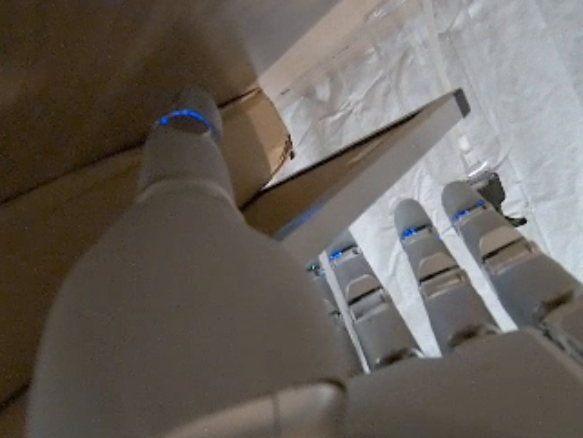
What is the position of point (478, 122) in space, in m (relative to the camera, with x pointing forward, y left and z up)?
(0.672, -0.307, 0.142)

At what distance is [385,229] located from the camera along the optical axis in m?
0.869

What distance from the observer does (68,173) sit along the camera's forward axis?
0.650ft

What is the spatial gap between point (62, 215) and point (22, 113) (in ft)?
0.322

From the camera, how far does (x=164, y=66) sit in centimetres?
14.0

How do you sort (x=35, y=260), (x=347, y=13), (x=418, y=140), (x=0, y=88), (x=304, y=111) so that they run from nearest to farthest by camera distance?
(x=0, y=88) < (x=418, y=140) < (x=35, y=260) < (x=347, y=13) < (x=304, y=111)

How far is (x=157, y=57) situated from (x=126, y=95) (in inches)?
0.89

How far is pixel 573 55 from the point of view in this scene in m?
0.559

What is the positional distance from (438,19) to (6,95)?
0.675 metres

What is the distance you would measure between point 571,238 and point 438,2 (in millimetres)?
405

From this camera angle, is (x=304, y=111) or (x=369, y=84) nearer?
(x=369, y=84)

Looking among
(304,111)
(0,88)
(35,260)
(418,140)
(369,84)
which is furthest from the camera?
(304,111)

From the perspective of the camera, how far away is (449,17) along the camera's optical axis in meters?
0.635

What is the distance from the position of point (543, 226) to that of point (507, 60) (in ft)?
0.838

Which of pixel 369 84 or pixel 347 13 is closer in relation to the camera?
pixel 347 13

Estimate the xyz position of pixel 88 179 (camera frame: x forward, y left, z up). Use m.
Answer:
(0.205, 0.101, 0.017)

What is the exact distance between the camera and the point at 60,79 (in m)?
0.101

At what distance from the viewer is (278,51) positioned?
0.237 metres

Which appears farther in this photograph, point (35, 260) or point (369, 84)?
point (369, 84)

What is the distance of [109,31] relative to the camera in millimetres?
94

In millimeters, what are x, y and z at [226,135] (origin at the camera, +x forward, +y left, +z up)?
(287, 45, 52)

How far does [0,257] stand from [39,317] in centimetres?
2.7

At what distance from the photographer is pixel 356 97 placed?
77.6 centimetres
